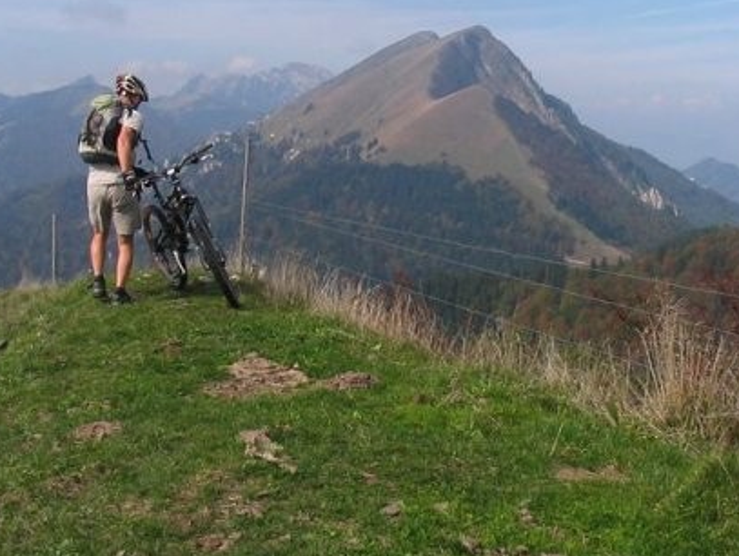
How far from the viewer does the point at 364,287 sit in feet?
46.7

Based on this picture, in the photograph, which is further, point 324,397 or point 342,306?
point 342,306

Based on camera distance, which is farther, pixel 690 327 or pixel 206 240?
pixel 206 240

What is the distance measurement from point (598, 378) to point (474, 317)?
105 inches

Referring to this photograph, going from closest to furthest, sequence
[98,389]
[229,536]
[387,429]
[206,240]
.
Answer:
1. [229,536]
2. [387,429]
3. [98,389]
4. [206,240]

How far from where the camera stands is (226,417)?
8781 millimetres

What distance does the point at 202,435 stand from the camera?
8.31 metres

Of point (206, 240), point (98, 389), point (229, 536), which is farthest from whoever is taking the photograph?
point (206, 240)

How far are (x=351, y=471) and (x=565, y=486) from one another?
1.54 m

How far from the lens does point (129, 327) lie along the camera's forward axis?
39.9ft

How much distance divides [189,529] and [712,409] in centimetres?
457

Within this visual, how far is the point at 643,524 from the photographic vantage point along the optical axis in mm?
6233

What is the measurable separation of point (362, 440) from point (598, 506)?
213 cm

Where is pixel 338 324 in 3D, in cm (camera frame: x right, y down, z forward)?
(-38, 57, 1243)

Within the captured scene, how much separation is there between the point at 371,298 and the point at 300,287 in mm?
1359

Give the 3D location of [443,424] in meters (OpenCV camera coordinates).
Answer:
(0.63, 1.23, 8.55)

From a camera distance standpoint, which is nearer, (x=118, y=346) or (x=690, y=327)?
(x=690, y=327)

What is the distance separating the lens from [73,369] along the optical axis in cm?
1085

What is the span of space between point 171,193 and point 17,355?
303 cm

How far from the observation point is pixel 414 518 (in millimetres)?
6428

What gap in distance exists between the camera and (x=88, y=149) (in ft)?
42.1

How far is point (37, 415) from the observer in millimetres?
9440

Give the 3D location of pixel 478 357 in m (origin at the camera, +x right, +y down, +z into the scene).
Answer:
(1.20, 0.87, 11.11)
